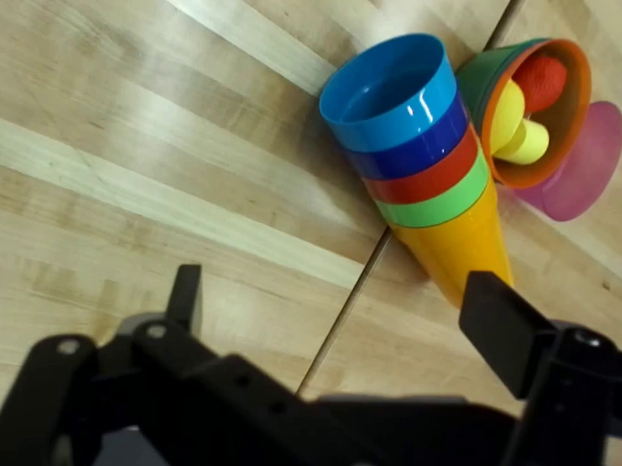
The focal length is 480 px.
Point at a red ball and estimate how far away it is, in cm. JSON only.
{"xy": [540, 83], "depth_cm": 39.0}
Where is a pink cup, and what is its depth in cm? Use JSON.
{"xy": [579, 163], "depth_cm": 49.5}
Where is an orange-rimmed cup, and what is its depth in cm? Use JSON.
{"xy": [579, 85], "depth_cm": 39.9}
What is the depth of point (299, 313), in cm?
43.2
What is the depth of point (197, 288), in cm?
13.9
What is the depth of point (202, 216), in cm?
35.3
